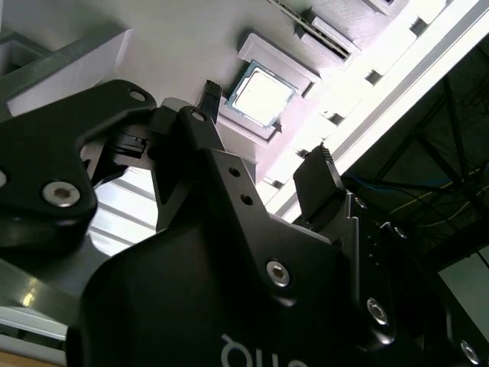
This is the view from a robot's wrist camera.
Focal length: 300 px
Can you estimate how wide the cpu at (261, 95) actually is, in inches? 1.5 in.
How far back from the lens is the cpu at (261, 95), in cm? 21.1 cm.
